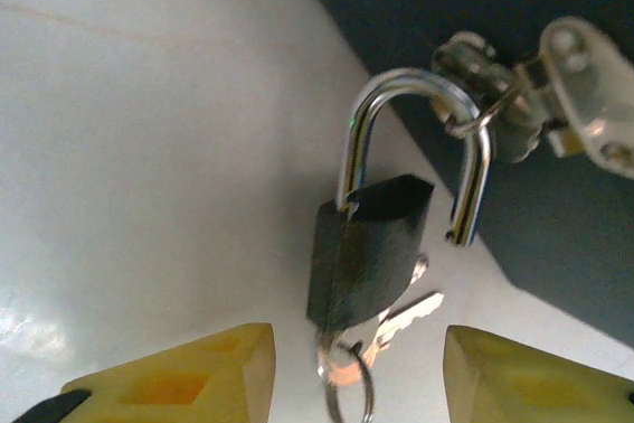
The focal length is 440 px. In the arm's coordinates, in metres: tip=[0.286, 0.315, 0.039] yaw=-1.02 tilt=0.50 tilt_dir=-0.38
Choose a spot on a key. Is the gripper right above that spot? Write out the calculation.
Key: at (394, 321)
Going straight down, the gripper lands at: (354, 337)
Error right in the image ≈ 0.020 m
Error up in the image ≈ -0.009 m (measured in the arm's xy plane; from this camera angle, the point appears above the landing spot)
Image right, in the arm's axes = (cos(yaw), sin(yaw)) = (cos(-1.02), sin(-1.02)) = (0.523, -0.852)
Image up, in the arm's axes = (-sin(yaw), cos(yaw)) = (0.852, 0.523)
Move = error right · image right + error up · image up = 0.020 · (0.523, -0.852) + (-0.009) · (0.852, 0.523) = (0.003, -0.022) m
Goal = tip + move = (0.286, 0.315) + (0.003, -0.022) = (0.289, 0.293) m
Length of the move = √(0.003² + (-0.022)²) = 0.022 m
Lined up (within 0.02 m)? 0.022 ≥ 0.02, so no
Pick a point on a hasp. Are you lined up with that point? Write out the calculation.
Hasp: at (582, 99)
Going straight down, the gripper lands at: (354, 337)
Error right in the image ≈ 0.011 m
Error up in the image ≈ 0.051 m
Image right, in the arm's axes = (cos(yaw), sin(yaw)) = (cos(-1.02), sin(-1.02)) = (0.523, -0.852)
Image up, in the arm's axes = (-sin(yaw), cos(yaw)) = (0.852, 0.523)
Move = error right · image right + error up · image up = 0.011 · (0.523, -0.852) + 0.051 · (0.852, 0.523) = (0.049, 0.017) m
Goal = tip + move = (0.286, 0.315) + (0.049, 0.017) = (0.335, 0.332) m
Length of the move = √(0.049² + 0.017²) = 0.052 m
Lined up (within 0.02 m)? 0.052 ≥ 0.02, so no
